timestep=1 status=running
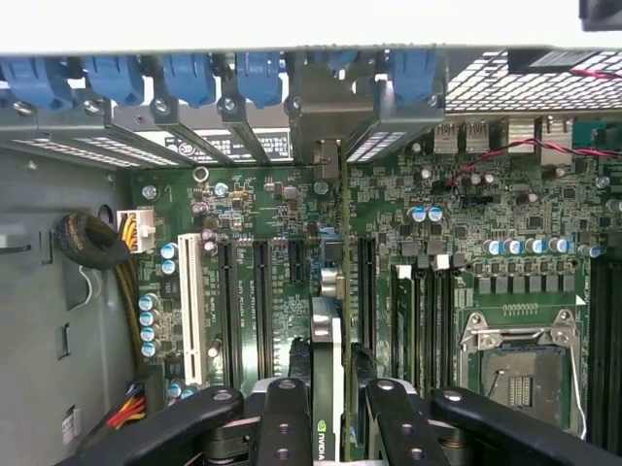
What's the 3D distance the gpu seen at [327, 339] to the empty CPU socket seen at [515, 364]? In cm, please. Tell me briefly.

approx 15.8 cm

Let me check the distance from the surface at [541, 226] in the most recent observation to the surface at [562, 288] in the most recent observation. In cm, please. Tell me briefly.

Best guess: 4.0 cm.

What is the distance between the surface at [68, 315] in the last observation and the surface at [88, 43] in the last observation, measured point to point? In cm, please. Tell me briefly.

Approximately 14.0 cm.

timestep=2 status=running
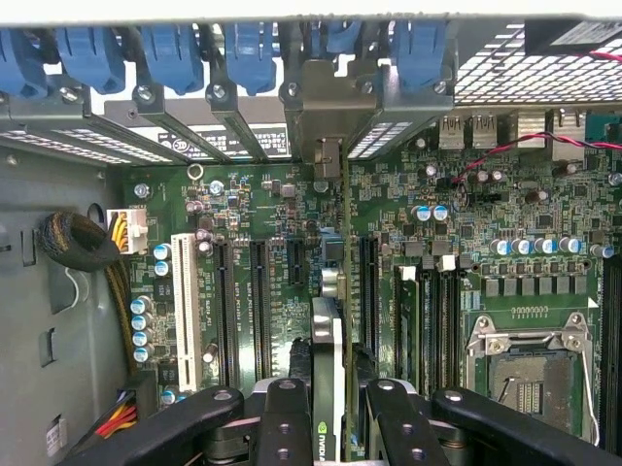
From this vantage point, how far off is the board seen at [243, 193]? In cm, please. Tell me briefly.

I'd say 21.5 cm.

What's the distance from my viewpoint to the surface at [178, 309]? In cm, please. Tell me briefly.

It's about 20.6 cm away.

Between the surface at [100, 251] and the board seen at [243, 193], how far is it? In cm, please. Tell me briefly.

Somewhere around 7.9 cm.

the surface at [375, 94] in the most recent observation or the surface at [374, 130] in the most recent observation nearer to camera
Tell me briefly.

The closer one is the surface at [375, 94] in the most recent observation.

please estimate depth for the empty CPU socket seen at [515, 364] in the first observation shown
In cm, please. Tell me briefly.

Looks like 23.4 cm.

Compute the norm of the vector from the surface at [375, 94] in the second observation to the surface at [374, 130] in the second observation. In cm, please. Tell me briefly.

I get 2.6 cm.

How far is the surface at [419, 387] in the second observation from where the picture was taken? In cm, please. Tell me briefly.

22.2 cm from the camera.

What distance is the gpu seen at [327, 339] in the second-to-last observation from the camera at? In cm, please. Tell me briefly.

Somewhere near 14.0 cm.

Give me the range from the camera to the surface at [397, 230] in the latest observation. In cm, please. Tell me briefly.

It's roughly 21.8 cm from the lens.

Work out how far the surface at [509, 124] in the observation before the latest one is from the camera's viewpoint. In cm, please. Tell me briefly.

19.8 cm, roughly.

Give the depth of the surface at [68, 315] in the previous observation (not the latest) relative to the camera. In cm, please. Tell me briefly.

Roughly 17.3 cm.

